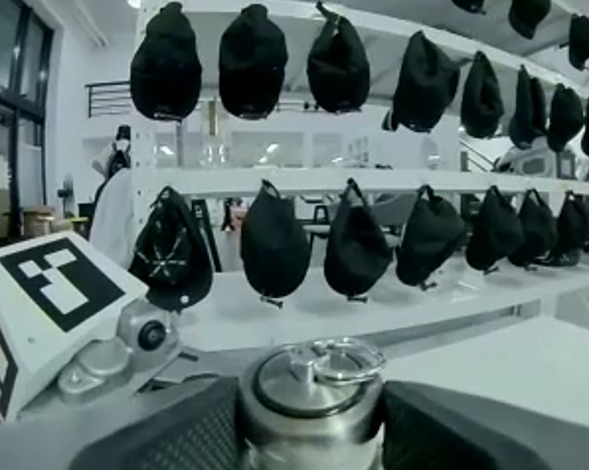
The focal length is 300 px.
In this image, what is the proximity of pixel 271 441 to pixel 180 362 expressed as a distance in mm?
94

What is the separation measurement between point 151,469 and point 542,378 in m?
0.39

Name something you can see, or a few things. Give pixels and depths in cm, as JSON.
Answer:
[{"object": "steel lid", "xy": [309, 429], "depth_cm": 9.2}]

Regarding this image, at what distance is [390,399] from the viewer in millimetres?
96

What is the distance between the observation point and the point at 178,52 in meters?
0.49

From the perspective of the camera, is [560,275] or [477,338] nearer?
[477,338]

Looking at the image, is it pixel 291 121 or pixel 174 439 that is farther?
pixel 291 121

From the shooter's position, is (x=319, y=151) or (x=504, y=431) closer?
(x=504, y=431)

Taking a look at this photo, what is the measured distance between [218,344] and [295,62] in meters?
0.82

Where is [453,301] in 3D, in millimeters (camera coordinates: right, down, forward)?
(477, 202, 817)

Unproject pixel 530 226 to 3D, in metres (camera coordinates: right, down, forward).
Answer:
(0.722, -0.026, 0.761)

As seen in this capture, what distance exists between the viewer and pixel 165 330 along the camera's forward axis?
0.15 metres

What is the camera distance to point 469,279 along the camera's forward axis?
0.97 metres

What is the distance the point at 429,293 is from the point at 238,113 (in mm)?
746

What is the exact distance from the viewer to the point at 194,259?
23.45 inches

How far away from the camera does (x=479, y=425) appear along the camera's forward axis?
0.06 metres

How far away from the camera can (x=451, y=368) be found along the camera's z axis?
31.2 centimetres

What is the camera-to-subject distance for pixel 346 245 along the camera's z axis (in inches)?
24.97
